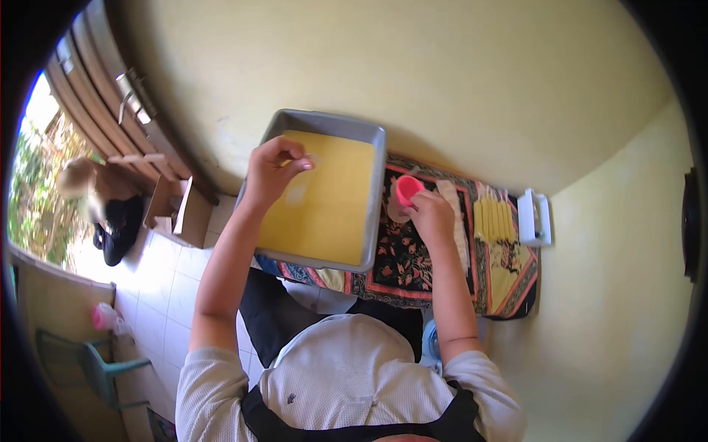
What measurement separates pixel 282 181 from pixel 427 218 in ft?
0.94

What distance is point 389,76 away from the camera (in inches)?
24.47

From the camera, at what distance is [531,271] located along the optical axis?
65.9 centimetres

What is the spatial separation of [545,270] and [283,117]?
3.480 feet

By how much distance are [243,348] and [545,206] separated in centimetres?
154.3

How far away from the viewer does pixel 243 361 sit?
37.37 inches

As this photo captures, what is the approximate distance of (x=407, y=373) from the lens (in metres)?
0.30

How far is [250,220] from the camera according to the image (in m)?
0.35

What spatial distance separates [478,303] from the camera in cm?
58.0

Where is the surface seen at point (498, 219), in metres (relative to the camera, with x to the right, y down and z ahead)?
(0.493, -0.014, 0.668)

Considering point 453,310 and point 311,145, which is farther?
point 311,145

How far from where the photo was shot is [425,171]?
69.8cm

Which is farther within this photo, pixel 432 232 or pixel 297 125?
pixel 297 125

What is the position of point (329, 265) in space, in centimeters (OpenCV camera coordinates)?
(-4.9, 8.1, 42.9)

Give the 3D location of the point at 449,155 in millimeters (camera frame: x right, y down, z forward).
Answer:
(310, -224, 677)

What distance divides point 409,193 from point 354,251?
0.19 m

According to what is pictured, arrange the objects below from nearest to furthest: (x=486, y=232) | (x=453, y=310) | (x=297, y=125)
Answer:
(x=453, y=310)
(x=297, y=125)
(x=486, y=232)

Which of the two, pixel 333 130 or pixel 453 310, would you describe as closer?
pixel 453 310

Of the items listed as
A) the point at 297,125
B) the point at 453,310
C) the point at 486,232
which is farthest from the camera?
the point at 486,232

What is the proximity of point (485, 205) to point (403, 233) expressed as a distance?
0.32m

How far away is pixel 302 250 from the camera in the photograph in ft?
1.74

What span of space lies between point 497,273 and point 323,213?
0.58m

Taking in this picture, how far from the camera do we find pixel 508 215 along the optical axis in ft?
2.23
